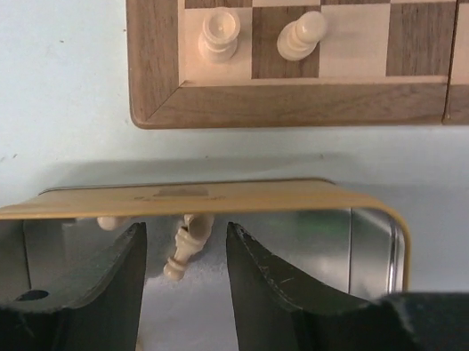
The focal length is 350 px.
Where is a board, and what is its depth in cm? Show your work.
Location: (378, 68)
Edges: (129, 52), (450, 52)
Size in the image = 450 - 129 = 321 px
Physical size ≈ 14.2 cm
Depth = focal length * physical size / size in the image = 350 * 14.2 / 321 = 15.5 cm
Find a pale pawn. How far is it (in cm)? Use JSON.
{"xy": [300, 37], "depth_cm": 13.2}
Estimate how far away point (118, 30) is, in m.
0.177
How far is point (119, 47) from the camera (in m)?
0.178
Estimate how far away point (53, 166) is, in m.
0.189
